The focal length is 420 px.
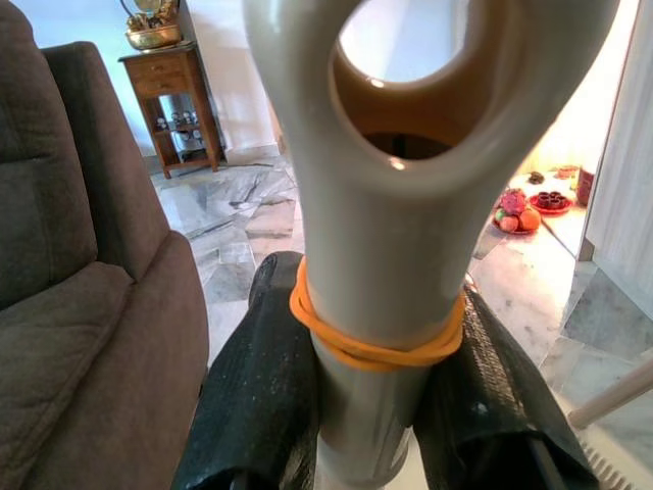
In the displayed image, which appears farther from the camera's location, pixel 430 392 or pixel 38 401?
pixel 38 401

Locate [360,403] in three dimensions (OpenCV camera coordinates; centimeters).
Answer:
(0.5, 2.6, 6.6)

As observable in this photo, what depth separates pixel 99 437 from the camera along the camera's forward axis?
0.549m

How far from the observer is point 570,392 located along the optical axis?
929 mm

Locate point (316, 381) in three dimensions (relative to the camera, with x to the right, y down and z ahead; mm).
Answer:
(-2, 21, 64)

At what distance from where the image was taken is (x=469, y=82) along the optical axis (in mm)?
71

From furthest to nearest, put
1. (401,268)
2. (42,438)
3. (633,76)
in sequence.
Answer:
1. (633,76)
2. (42,438)
3. (401,268)

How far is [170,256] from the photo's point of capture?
85.9 centimetres

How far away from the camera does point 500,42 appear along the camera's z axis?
6.4 cm

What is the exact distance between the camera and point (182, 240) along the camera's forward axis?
2.974 feet

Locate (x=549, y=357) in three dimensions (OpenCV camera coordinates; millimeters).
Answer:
(541, 285, 1024)

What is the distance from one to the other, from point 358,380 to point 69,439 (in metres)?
0.581

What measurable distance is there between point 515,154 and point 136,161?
0.881 m

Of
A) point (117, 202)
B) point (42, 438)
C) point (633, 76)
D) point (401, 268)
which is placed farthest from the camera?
point (633, 76)

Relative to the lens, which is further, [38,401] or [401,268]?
[38,401]

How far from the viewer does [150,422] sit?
0.691 metres

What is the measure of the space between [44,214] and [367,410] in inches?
28.40

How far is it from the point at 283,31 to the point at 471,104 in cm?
3.8

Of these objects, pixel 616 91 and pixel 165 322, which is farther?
pixel 616 91

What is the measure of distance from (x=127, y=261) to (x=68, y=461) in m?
0.359

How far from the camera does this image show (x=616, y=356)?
99.8 cm

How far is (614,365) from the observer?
0.976 metres

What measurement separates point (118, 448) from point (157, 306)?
0.258 m
